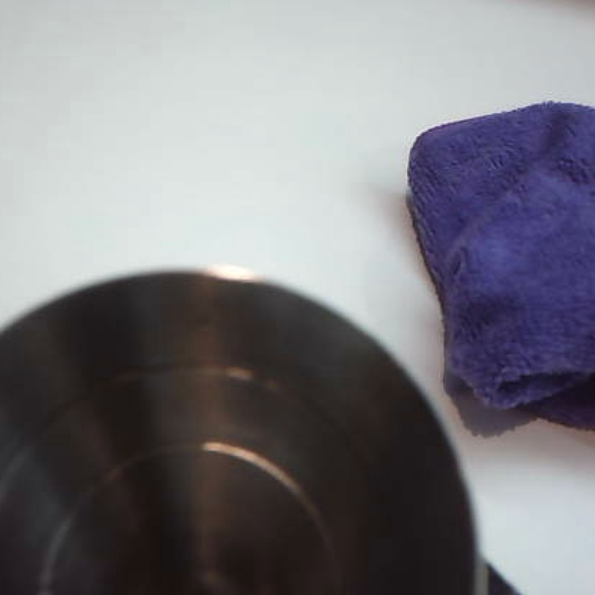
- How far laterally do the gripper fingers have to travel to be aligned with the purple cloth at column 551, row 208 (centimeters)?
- right: 10.2cm
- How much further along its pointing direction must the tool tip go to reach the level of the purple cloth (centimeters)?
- 11.8cm
